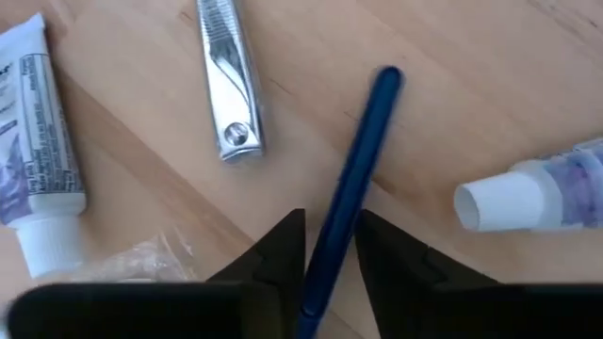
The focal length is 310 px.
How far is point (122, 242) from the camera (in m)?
0.120
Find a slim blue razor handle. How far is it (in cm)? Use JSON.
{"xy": [350, 192], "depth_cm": 9.9}
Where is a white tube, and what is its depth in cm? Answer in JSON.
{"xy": [528, 192], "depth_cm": 8.2}
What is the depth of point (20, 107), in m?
0.110
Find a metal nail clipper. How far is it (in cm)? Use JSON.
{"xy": [227, 79], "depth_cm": 10.4}
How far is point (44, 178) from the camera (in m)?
0.105
